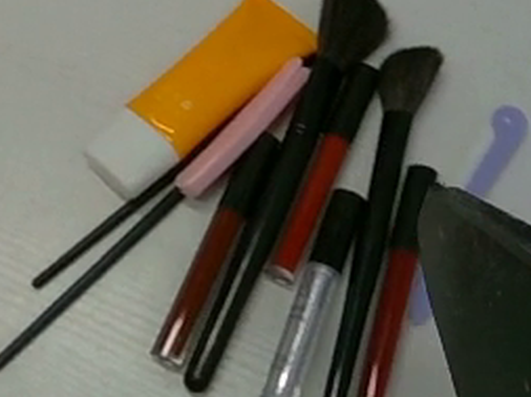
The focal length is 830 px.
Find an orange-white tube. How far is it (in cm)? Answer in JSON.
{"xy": [227, 68], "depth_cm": 36.5}
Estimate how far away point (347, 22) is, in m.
0.370
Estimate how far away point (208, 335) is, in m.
0.318
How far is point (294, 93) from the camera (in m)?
0.362
